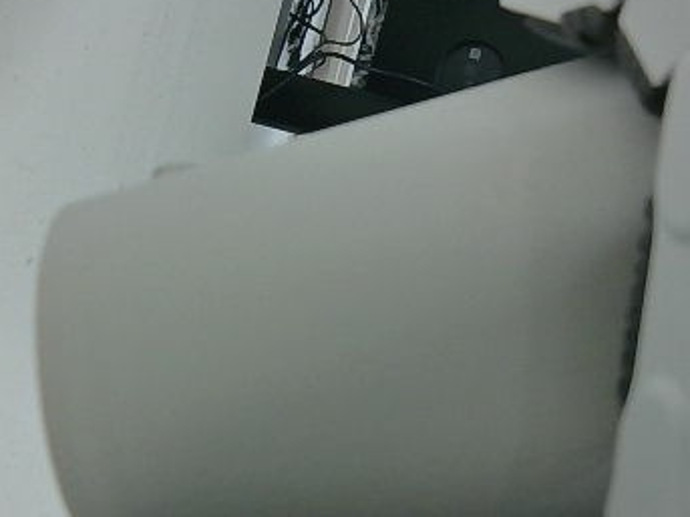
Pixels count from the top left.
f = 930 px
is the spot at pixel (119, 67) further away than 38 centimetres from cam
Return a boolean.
false
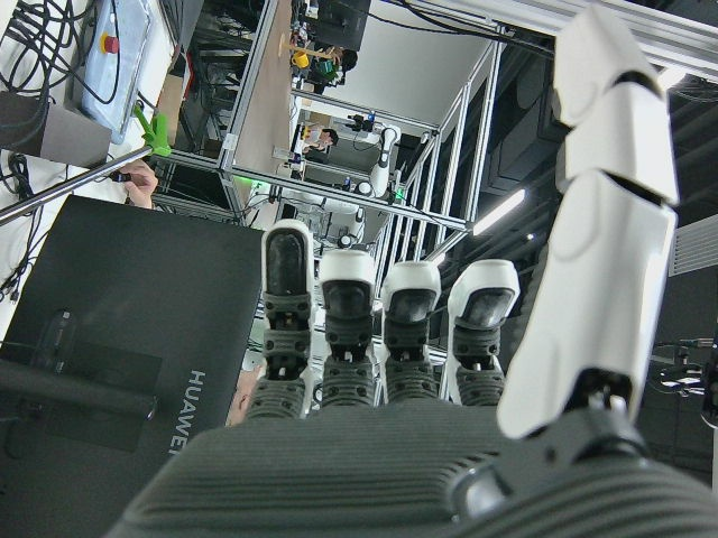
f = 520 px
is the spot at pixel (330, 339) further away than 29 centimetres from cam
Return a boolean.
false
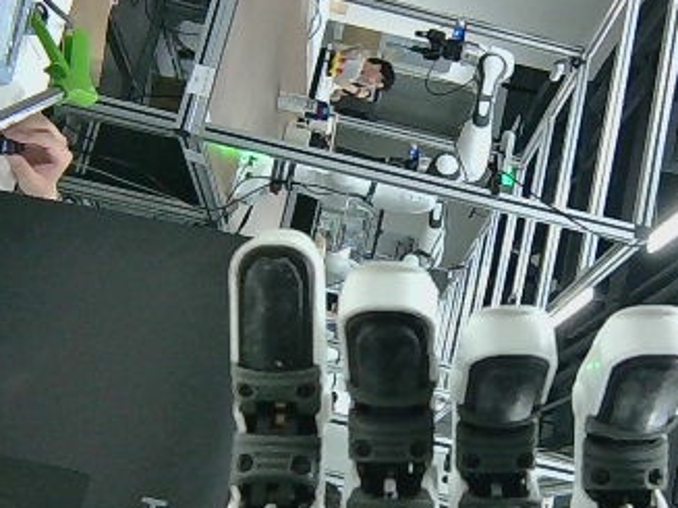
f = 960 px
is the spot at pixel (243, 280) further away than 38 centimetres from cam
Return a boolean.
false
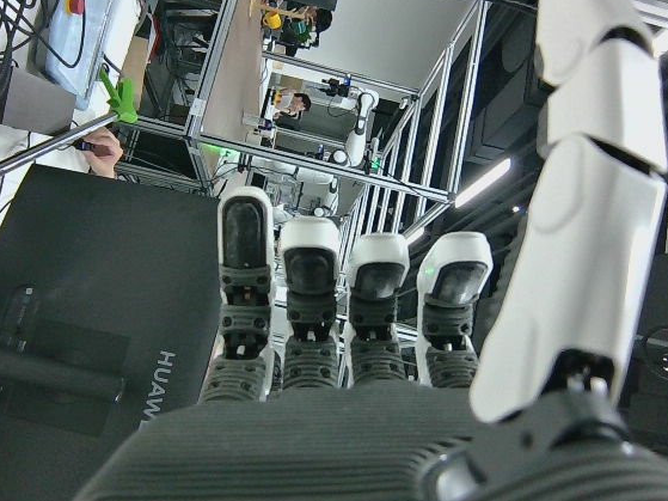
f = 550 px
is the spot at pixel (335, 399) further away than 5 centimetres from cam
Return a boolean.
true
